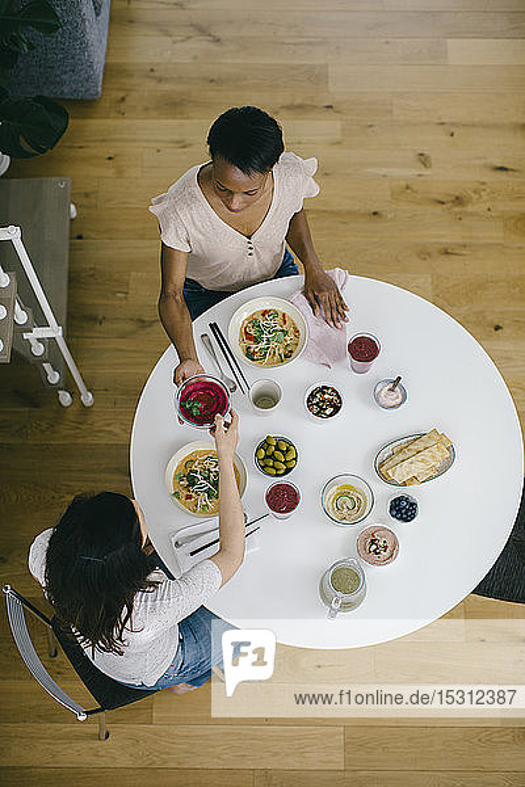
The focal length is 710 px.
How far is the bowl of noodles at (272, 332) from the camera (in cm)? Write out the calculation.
Endpoints: (227, 333), (307, 333)
Actual span ~ 21.9 cm
Span in the image = 307 - 227 = 80 px
Distance = focal length * actual span / span in the image = 710 * 21.9 / 80 = 194.4 cm
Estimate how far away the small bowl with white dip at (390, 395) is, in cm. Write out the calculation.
Endpoints: (390, 379), (390, 410)
Actual span ~ 8.1 cm
Span in the image = 410 - 379 = 31 px
Distance = focal length * actual span / span in the image = 710 * 8.1 / 31 = 185.5 cm
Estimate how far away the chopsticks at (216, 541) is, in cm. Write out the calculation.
Endpoints: (189, 554), (269, 514)
Actual span ~ 22.1 cm
Span in the image = sqrt((269 - 189)**2 + (554 - 514)**2) = 89 px
Distance = focal length * actual span / span in the image = 710 * 22.1 / 89 = 176.3 cm
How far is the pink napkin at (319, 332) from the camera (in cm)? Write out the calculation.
Endpoints: (329, 269), (328, 367)
Actual span ~ 26.8 cm
Span in the image = sqrt((329 - 328)**2 + (367 - 269)**2) = 98 px
Distance = focal length * actual span / span in the image = 710 * 26.8 / 98 = 194.2 cm
